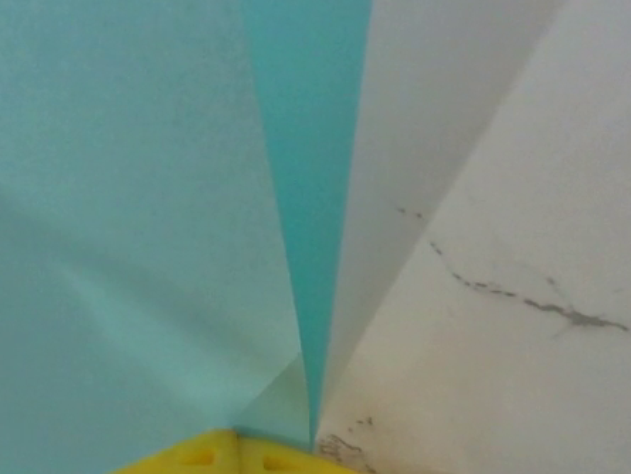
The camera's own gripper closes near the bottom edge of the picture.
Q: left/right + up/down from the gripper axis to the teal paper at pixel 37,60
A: 0.031 metres to the left; 0.062 metres up
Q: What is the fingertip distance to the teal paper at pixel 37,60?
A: 0.072 metres
